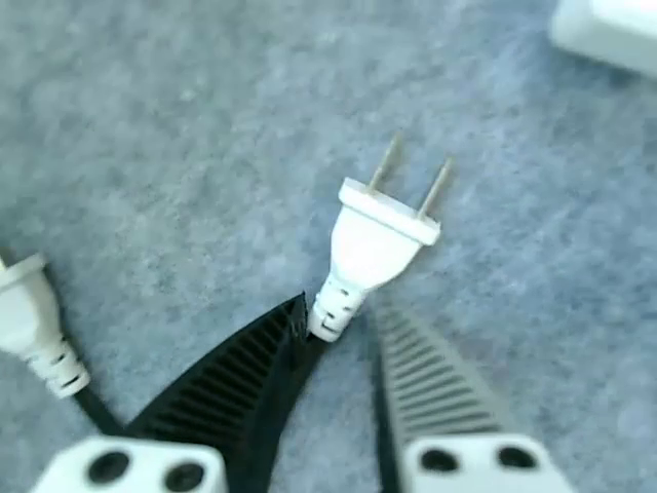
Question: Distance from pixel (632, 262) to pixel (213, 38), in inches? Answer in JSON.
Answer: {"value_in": 4.5}

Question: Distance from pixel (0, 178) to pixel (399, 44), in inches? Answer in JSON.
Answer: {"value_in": 4.4}

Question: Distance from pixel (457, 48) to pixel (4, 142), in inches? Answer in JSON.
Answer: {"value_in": 4.7}

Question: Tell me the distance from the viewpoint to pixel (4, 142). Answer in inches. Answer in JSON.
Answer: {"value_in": 4.9}

